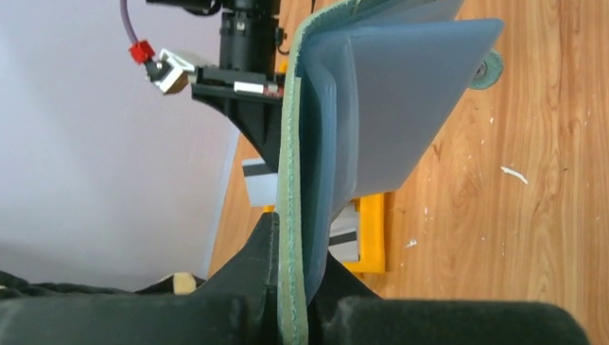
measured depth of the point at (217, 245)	0.824 m
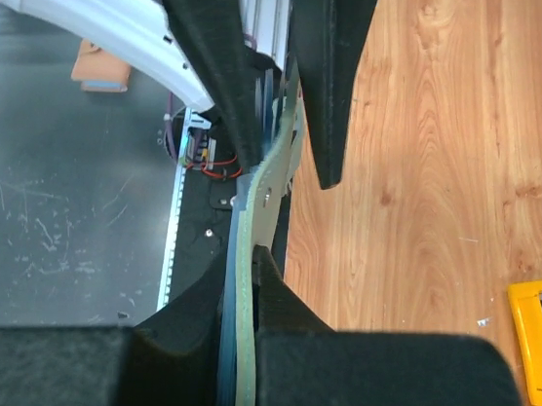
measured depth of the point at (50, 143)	0.567 m
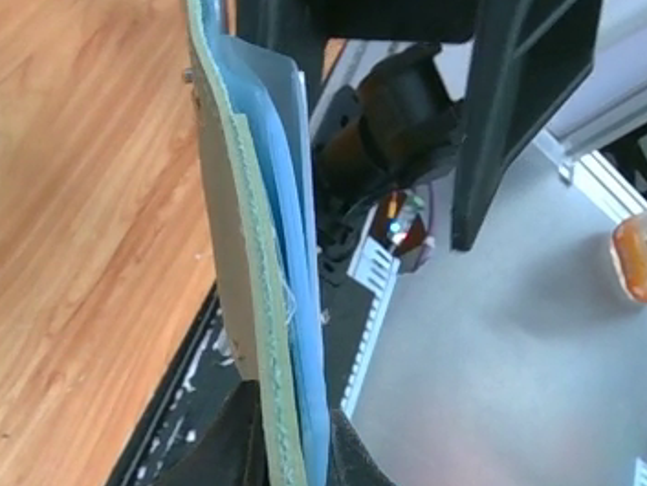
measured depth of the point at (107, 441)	0.461 m
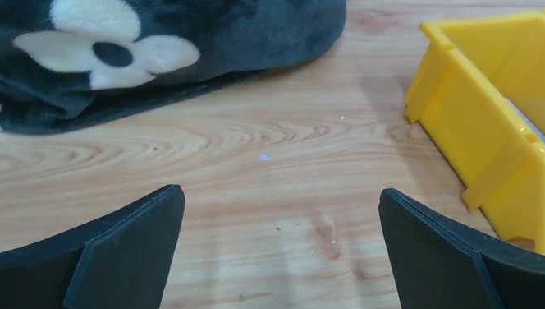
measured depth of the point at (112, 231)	0.096 m
